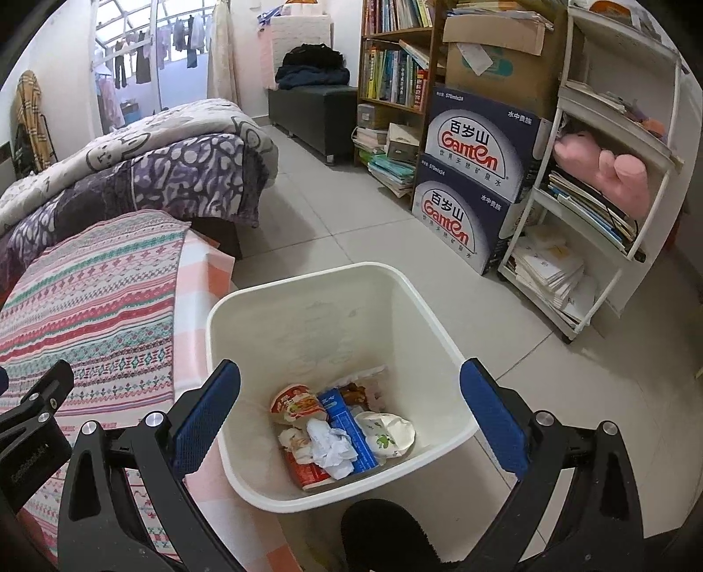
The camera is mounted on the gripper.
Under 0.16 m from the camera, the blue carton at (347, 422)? No
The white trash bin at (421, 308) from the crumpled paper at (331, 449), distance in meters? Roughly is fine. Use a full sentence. The vector from the white trash bin at (421, 308) to the crumpled paper at (331, 449) has a length of 0.22 m.
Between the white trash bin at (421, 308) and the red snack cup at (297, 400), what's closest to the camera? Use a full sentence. Measured from the camera, the closer of the white trash bin at (421, 308) and the red snack cup at (297, 400) is the white trash bin.
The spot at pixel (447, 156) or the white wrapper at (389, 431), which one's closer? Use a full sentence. In the depth comparison of the white wrapper at (389, 431) and the spot at pixel (447, 156), the closer one is the white wrapper at (389, 431).
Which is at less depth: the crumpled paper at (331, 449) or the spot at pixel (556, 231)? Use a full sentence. Checking the crumpled paper at (331, 449) against the spot at pixel (556, 231), the one with less depth is the crumpled paper at (331, 449).
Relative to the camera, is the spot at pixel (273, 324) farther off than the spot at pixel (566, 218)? No
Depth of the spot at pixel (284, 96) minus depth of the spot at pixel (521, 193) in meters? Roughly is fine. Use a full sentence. The spot at pixel (284, 96) is more remote from the camera than the spot at pixel (521, 193) by 0.93 m.
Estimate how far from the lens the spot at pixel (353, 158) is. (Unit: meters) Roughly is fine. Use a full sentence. The spot at pixel (353, 158) is at a depth of 1.26 m.
